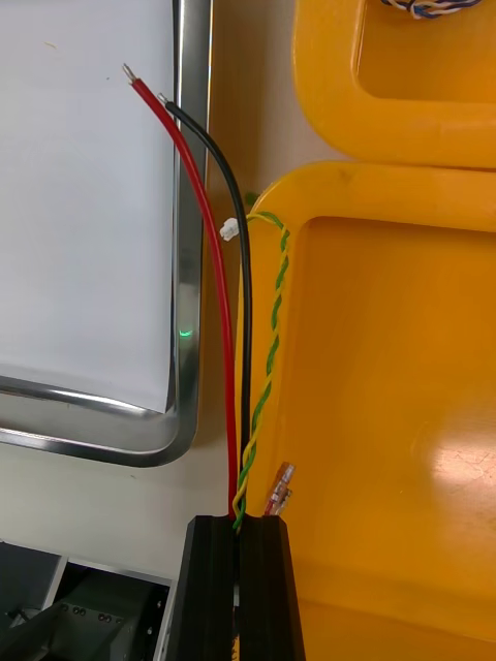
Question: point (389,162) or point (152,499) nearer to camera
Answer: point (389,162)

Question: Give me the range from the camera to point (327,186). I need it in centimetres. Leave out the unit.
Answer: 11.4

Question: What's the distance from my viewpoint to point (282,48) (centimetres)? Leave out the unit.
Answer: 16.1

